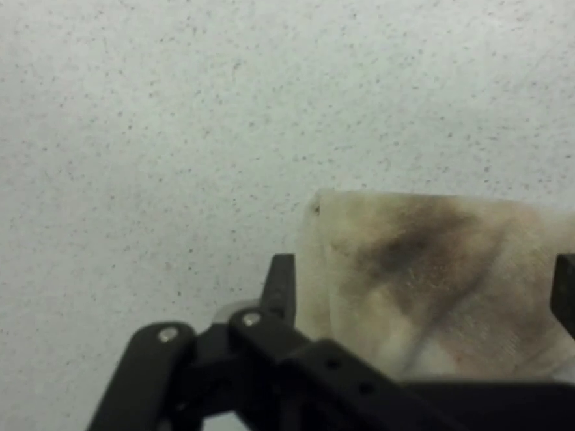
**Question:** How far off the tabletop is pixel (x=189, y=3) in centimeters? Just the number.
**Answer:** 0.0

